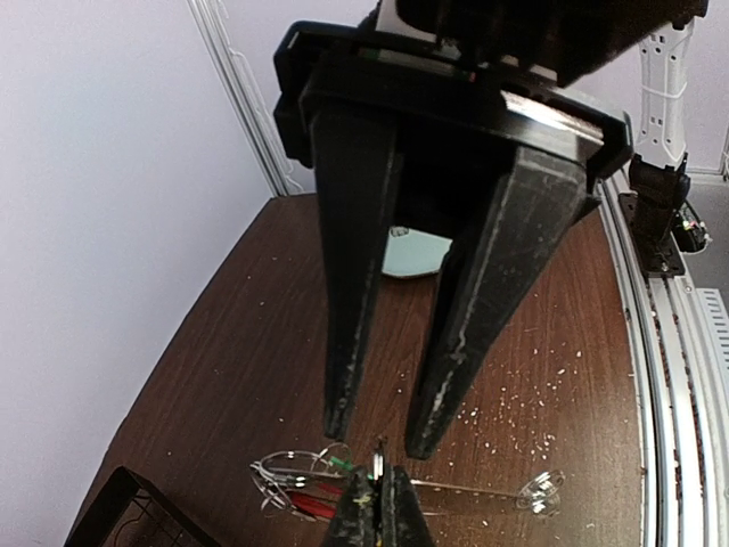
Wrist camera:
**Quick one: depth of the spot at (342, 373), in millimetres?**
About 86 mm from the camera.

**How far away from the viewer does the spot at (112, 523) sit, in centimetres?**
35 cm.

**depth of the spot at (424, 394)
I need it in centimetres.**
I'd say 9 cm.

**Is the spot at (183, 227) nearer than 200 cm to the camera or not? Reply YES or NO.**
YES

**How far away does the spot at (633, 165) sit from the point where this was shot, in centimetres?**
Around 42 cm.

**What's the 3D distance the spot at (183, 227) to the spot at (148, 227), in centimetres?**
Just about 8 cm.

